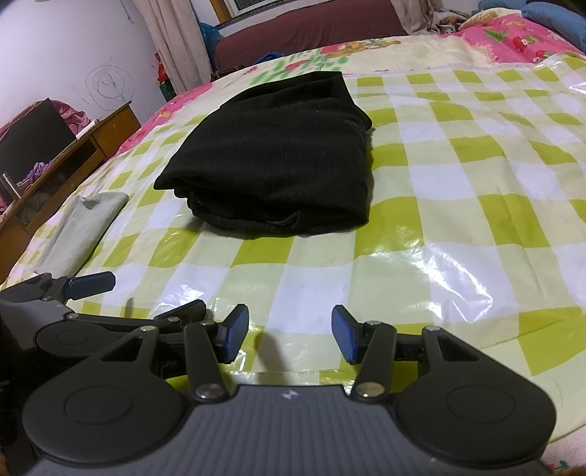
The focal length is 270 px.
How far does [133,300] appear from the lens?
243 millimetres

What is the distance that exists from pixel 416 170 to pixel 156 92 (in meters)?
2.713

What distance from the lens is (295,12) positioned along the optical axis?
171.3cm

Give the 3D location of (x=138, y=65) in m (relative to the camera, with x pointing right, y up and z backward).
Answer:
(-1.352, 1.630, -1.840)

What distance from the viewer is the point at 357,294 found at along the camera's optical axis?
17.5cm

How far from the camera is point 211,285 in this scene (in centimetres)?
22.4

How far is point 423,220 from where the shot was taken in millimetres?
195

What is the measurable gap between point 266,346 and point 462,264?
5.52 inches

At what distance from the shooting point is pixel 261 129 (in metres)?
0.274

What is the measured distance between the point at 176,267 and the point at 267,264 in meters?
0.099

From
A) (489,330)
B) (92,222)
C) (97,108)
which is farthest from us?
(97,108)

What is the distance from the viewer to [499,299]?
13.2 centimetres

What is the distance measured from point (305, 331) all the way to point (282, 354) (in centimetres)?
2.0

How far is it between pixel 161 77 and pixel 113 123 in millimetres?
1296

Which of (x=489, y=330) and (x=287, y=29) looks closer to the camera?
(x=489, y=330)

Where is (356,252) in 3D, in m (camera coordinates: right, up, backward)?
(0.050, -0.004, -0.199)

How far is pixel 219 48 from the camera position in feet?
6.736

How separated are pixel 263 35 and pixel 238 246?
243.3 centimetres

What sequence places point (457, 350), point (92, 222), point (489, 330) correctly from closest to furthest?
point (457, 350) < point (489, 330) < point (92, 222)

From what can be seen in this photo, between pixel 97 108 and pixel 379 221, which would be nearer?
pixel 379 221

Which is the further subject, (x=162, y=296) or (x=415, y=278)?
(x=162, y=296)

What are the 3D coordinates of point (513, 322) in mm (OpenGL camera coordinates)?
(133, -45, -119)

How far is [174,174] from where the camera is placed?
0.260 m
